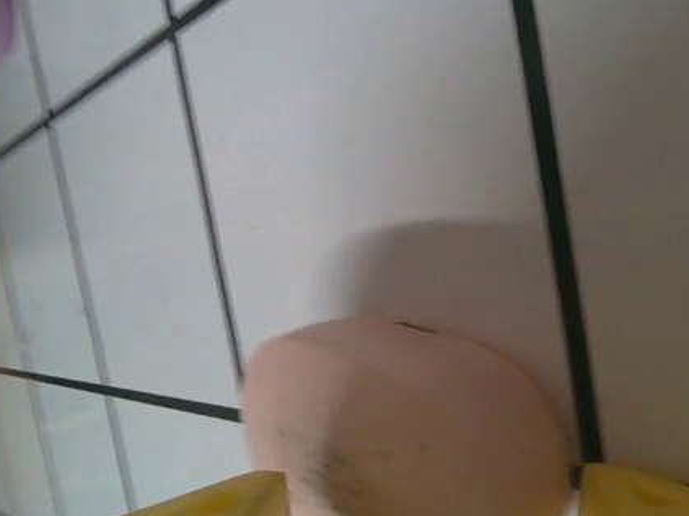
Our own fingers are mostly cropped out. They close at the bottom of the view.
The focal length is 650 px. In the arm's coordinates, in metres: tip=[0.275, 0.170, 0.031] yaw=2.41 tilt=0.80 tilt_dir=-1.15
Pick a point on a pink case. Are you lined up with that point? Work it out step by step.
Pink case: pixel (414, 471)
Spot straight below the gripper: (434, 502)
Offset right in the picture ~ 0.001 m
Offset up in the picture ~ 0.006 m
Picture right, in the arm's axes = (cos(yaw), sin(yaw)) = (cos(2.41), sin(2.41)) = (-0.744, 0.668)
Picture up, in the arm's axes = (-sin(yaw), cos(yaw)) = (-0.668, -0.744)
Move = offset right * picture right + offset up * picture up = 0.001 * (-0.744, 0.668) + 0.006 * (-0.668, -0.744) = (-0.005, -0.004) m
New position = tip + move = (0.275, 0.170) + (-0.005, -0.004) = (0.270, 0.166) m
Distance to move = sqrt((-0.005)**2 + (-0.004)**2) = 0.006 m
Lined up (within 0.02 m)? 0.006 < 0.02, so yes
